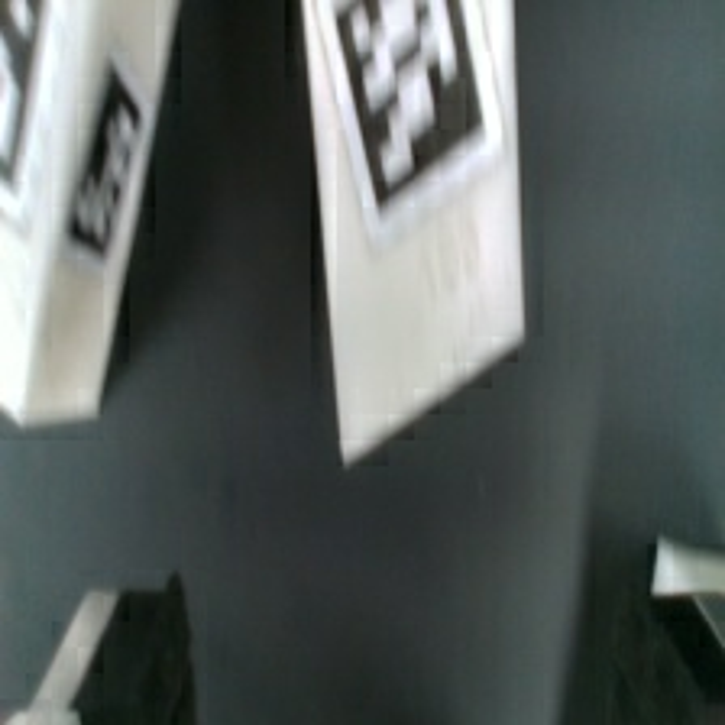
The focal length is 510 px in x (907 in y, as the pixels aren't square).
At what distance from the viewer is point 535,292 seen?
0.13 m

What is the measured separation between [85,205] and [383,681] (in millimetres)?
96

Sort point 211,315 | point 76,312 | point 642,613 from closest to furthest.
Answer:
point 642,613 < point 76,312 < point 211,315

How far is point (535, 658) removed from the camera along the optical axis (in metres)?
0.14

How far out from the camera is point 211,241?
0.406 feet

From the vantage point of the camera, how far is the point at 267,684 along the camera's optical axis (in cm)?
13.7

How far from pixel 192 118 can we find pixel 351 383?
59mm

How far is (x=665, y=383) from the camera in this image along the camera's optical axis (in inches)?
5.06

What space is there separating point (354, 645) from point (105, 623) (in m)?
0.07

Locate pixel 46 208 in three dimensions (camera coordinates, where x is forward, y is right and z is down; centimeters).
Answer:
(9.0, -5.6, -1.5)

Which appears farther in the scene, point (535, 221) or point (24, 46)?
point (535, 221)

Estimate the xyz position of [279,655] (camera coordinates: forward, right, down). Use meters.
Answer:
(0.137, -0.023, 0.045)

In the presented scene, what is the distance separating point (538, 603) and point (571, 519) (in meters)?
0.01

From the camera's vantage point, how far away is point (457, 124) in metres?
0.09

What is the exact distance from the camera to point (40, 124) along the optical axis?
0.09m

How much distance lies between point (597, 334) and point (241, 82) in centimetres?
9.3

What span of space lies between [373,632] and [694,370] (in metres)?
0.09

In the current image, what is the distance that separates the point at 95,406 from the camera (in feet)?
0.42

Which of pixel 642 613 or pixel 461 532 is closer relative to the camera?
pixel 642 613

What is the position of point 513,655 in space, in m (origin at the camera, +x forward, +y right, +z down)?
(0.137, 0.039, 0.045)

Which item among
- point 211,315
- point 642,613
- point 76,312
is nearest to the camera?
point 642,613

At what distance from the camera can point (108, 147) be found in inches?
4.05

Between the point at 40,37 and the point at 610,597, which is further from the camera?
the point at 610,597
